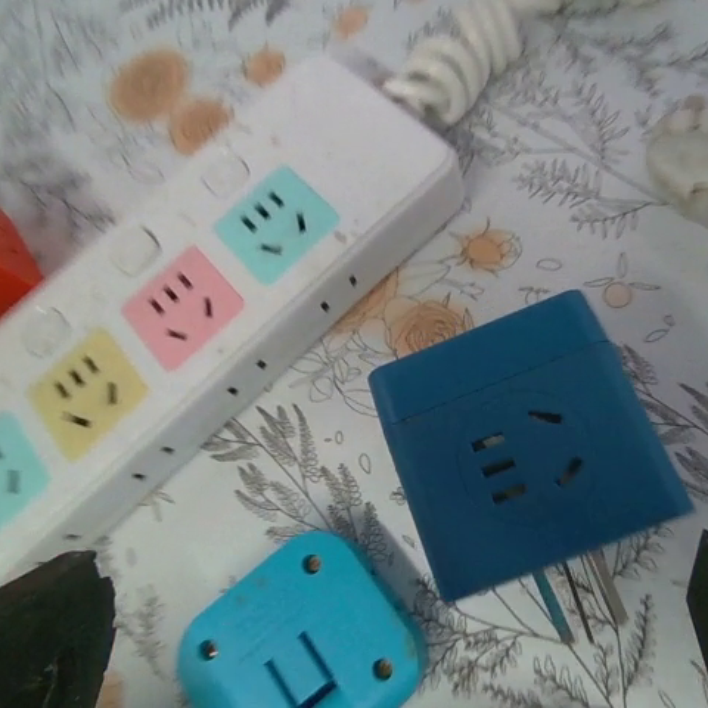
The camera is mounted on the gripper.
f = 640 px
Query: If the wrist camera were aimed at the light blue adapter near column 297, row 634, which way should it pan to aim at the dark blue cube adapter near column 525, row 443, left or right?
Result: Right
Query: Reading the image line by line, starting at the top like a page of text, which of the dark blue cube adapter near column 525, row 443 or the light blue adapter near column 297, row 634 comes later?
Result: The light blue adapter
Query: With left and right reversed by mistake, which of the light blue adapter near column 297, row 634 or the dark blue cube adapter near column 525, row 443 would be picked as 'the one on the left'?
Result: The dark blue cube adapter
